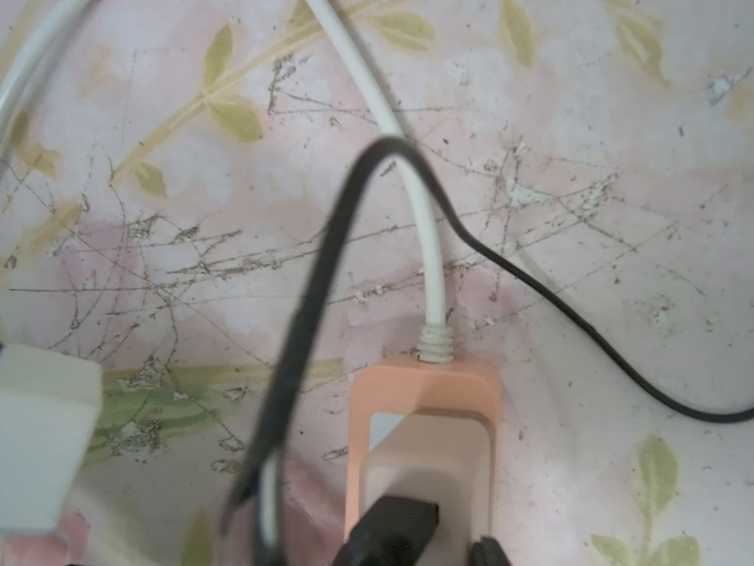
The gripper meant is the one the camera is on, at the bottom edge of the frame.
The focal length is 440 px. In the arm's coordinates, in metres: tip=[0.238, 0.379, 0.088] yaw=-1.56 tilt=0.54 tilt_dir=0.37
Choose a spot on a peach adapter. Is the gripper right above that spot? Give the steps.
Peach adapter: at (424, 459)
Where the gripper would land: (416, 564)
Gap right in the picture ~ 0.002 m
Gap up in the picture ~ 0.022 m
Picture right, in the arm's axes = (cos(yaw), sin(yaw)) = (cos(-1.56), sin(-1.56)) = (0.011, -1.000)
Picture up, in the arm's axes = (-sin(yaw), cos(yaw)) = (1.000, 0.011)
Move = gap right * picture right + gap up * picture up = 0.002 * (0.011, -1.000) + 0.022 * (1.000, 0.011) = (0.022, -0.002) m
New position = tip + move = (0.238, 0.379) + (0.022, -0.002) = (0.260, 0.377) m
Distance to move = sqrt(0.022**2 + (-0.002)**2) = 0.022 m
Lined up (within 0.02 m)? 0.022 >= 0.02, so no
